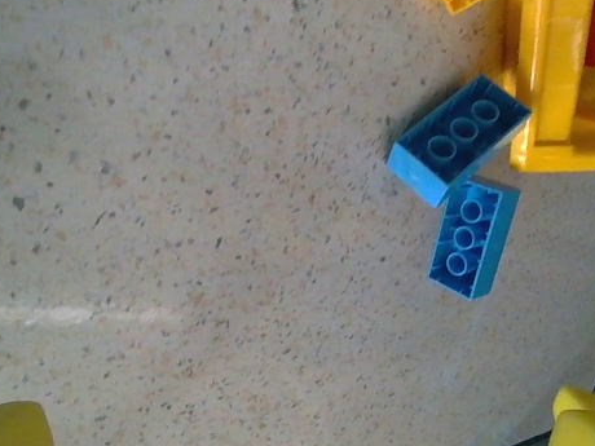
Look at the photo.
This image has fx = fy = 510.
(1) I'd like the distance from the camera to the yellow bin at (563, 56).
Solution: 232 millimeters.
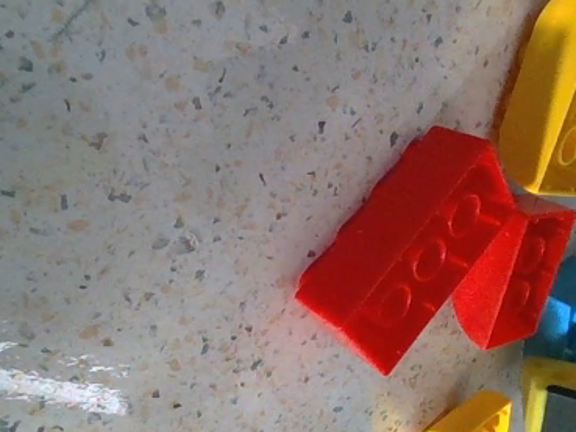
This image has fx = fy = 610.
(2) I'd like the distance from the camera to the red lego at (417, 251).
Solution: 162 millimeters.
